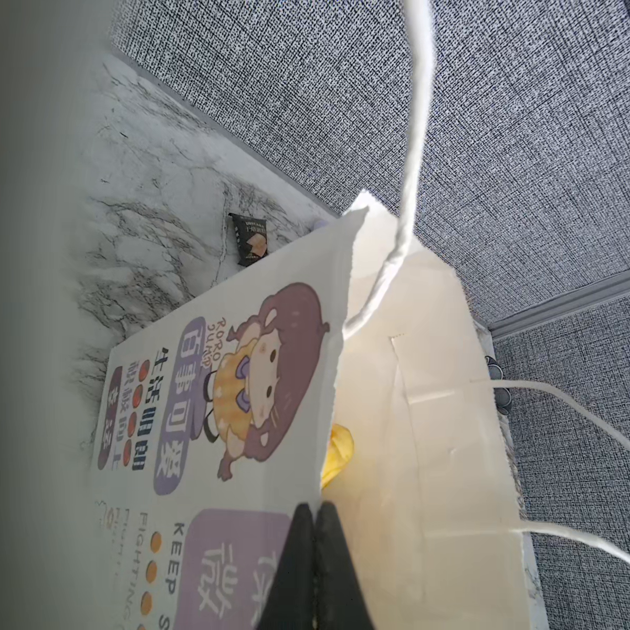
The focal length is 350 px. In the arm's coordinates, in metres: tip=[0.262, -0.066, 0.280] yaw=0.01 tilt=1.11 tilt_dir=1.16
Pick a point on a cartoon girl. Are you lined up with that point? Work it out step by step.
Cartoon girl: at (258, 384)
Spot straight below the gripper: (190, 524)
Offset right in the picture ≈ 0.003 m
Offset up in the picture ≈ 0.046 m
Picture right, in the arm's axes = (cos(yaw), sin(yaw)) = (cos(0.01), sin(0.01)) = (1.000, 0.010)
Picture up, in the arm's axes = (-sin(yaw), cos(yaw)) = (-0.010, 1.000)
Move = offset right × picture right + offset up × picture up = 0.003 × (1.000, 0.010) + 0.046 × (-0.010, 1.000) = (0.003, 0.046) m
Goal = tip + move = (0.262, -0.066) + (0.003, 0.046) = (0.265, -0.020) m
Distance to move = √(0.003² + 0.046²) = 0.046 m
Lined up (within 0.02 m)? 0.046 ≥ 0.02, so no
